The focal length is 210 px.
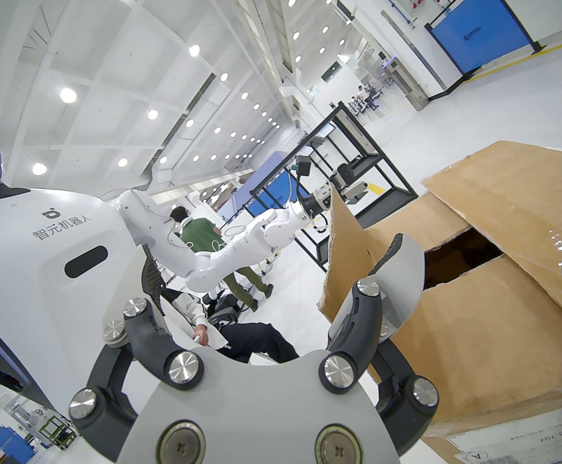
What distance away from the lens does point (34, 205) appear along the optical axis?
0.263 m

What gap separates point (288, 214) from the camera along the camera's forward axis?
56.0cm

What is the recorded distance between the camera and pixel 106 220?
1.095ft

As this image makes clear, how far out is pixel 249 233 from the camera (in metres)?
0.567

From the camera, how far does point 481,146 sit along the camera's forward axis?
64.64 inches

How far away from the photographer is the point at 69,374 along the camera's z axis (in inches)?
9.33

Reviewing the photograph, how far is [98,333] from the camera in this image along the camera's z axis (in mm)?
268
